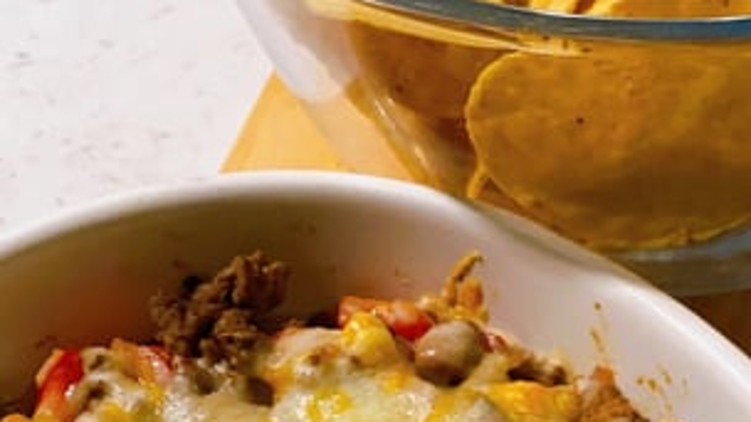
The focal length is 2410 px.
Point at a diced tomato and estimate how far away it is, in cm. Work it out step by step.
Location: (391, 314)
Endpoints: (339, 302), (433, 324)
Size in pixels = √((433 - 339)² + (324 - 302)²) = 97 px
True size ≈ 1.8 cm
Distance = focal length × true size / size in pixels = 2410 × 1.8 / 97 = 44.7 cm
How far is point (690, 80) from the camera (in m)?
0.42
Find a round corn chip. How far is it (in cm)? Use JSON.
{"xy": [653, 124], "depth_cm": 43.2}
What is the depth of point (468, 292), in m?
0.46
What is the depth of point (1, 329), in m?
0.45
